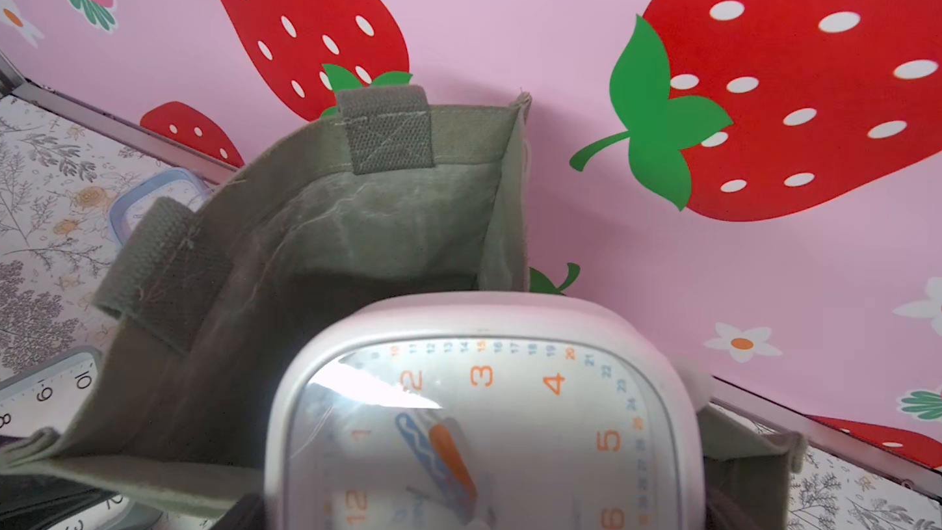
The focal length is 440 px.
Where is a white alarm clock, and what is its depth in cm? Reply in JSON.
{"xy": [484, 453], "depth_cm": 8.3}
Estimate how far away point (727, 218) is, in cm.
32.2
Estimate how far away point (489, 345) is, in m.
0.08
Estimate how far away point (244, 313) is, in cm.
18.8
